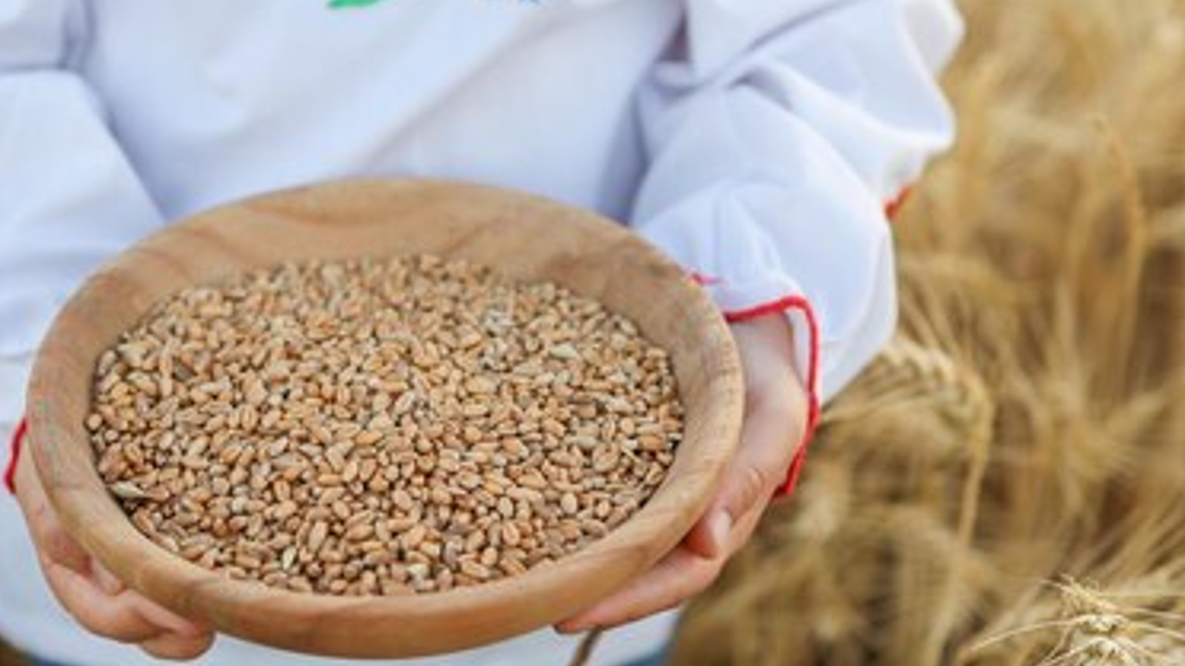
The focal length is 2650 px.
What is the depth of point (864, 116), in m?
0.893
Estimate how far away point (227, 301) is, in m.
0.855
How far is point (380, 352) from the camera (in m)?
0.828
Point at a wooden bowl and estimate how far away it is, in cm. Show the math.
Position in the image: (380, 237)
Endpoints: (30, 422), (737, 377)
Apparent size = sqrt((737 - 30)**2 + (422 - 377)**2) = 708 px
Physical size ~ 22.0 cm
Distance = focal length * physical size / apparent size = 2650 * 22.0 / 708 = 82.3 cm
